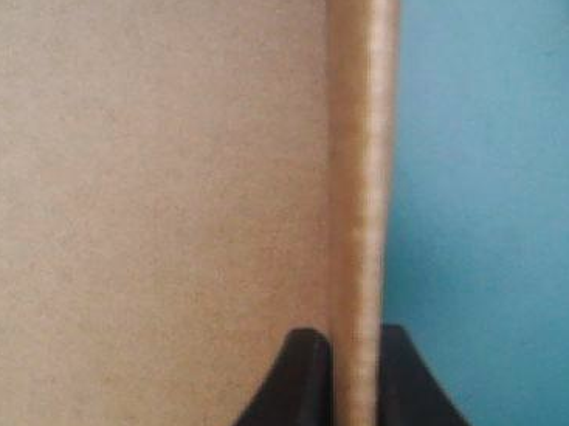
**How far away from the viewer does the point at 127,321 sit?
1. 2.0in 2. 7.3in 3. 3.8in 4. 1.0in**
2

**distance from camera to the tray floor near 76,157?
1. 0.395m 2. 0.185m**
2

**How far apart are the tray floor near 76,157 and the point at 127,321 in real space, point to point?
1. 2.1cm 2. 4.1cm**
2

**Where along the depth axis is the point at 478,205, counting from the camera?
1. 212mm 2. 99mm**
1

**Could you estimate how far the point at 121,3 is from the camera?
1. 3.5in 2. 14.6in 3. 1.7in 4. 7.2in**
4

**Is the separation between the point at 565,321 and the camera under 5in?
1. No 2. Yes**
1

